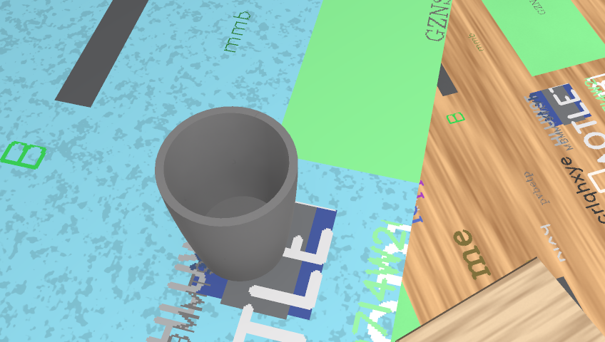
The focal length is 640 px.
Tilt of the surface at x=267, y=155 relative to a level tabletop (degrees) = 86
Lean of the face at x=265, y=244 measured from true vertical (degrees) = 5
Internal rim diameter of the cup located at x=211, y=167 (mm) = 44
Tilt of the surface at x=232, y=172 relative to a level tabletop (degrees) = 83
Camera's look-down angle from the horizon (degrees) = 58
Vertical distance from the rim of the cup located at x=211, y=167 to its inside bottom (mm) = 53
